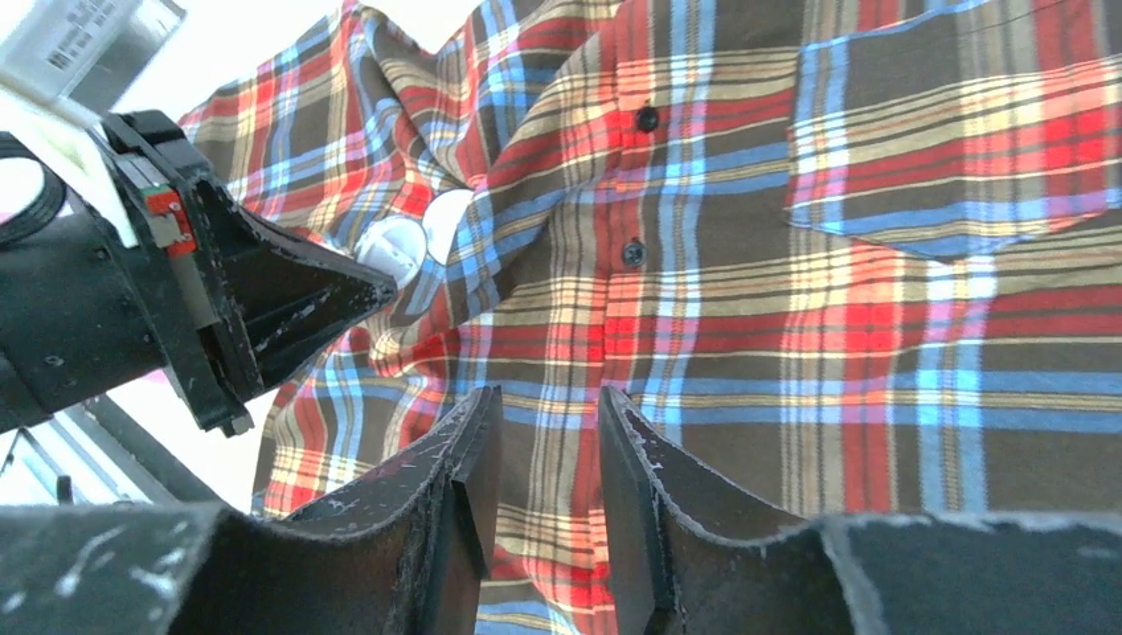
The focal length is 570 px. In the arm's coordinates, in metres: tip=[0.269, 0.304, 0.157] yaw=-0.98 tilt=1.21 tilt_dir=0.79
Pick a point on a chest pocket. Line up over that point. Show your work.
Chest pocket: at (959, 139)
Spot straight below the gripper: (679, 438)
Error right in the picture ~ 0.122 m
Error up in the picture ~ 0.111 m
Picture right, in the arm's axes = (cos(yaw), sin(yaw)) = (cos(-0.98), sin(-0.98)) = (0.557, -0.830)
Picture up, in the arm's axes = (-sin(yaw), cos(yaw)) = (0.830, 0.557)
Move = error right * picture right + error up * picture up = 0.122 * (0.557, -0.830) + 0.111 * (0.830, 0.557) = (0.160, -0.039) m
Goal = tip + move = (0.269, 0.304) + (0.160, -0.039) = (0.429, 0.265) m
Length of the move = sqrt(0.160**2 + (-0.039)**2) = 0.165 m
Lined up before moving (within 0.02 m)? 0.165 >= 0.02, so no
